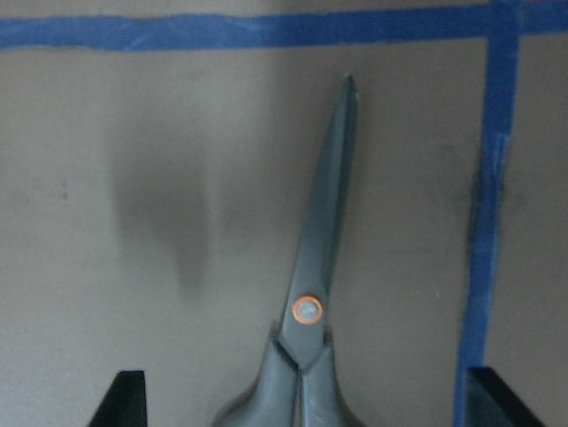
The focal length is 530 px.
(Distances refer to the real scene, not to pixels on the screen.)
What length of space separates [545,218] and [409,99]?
0.07m

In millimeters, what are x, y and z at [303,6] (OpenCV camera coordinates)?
(6, -65, 164)

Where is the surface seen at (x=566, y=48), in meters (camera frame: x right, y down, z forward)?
(0.090, -0.053, 0.170)

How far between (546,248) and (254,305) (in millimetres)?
107

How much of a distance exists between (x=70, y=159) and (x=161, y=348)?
80 mm

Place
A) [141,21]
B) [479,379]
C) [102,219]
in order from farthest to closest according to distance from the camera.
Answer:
[102,219] → [141,21] → [479,379]

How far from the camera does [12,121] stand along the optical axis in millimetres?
174

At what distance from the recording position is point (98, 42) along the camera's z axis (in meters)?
0.17

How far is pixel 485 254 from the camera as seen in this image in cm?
19.3

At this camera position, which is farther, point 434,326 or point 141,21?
point 434,326

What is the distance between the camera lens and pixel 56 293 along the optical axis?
0.20 m

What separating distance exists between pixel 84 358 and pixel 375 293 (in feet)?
0.38

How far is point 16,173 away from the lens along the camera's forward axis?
180 mm

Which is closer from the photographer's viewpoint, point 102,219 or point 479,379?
point 479,379

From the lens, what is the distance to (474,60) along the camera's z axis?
17.0cm

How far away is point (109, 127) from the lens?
0.17 metres

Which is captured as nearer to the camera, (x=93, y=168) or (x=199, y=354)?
(x=93, y=168)

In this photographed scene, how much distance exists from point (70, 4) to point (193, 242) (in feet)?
0.29

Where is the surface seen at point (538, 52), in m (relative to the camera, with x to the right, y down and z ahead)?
(0.081, -0.052, 0.170)

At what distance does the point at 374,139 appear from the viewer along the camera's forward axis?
0.18 metres

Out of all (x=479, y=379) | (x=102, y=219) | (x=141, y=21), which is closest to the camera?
(x=479, y=379)

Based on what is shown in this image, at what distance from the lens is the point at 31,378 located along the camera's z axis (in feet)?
0.68

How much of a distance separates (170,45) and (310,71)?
4.6 centimetres
